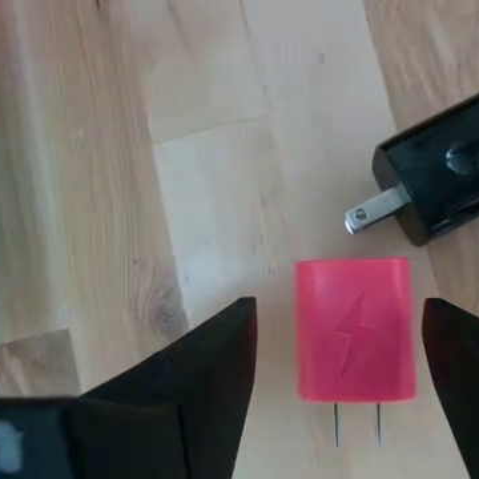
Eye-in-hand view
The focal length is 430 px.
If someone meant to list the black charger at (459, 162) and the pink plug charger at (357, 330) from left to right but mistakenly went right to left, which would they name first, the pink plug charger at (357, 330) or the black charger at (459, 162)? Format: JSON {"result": "the black charger"}
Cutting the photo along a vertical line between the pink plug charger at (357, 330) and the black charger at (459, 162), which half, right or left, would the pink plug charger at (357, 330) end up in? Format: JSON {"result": "left"}
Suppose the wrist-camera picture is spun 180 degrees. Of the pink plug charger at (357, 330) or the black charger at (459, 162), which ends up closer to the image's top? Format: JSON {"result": "the pink plug charger"}
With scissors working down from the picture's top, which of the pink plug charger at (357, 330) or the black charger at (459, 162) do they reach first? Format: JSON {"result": "the black charger"}
